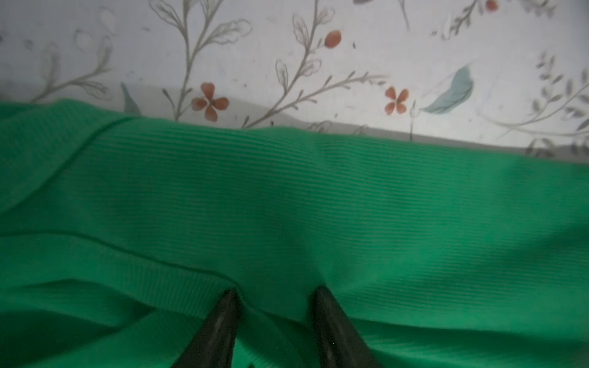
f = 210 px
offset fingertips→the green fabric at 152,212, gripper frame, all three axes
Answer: Left by 1.8 inches, then up by 1.7 inches, then forward by 0.2 inches
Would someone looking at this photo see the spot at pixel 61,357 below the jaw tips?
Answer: Yes
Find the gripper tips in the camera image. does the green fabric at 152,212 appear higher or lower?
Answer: Higher
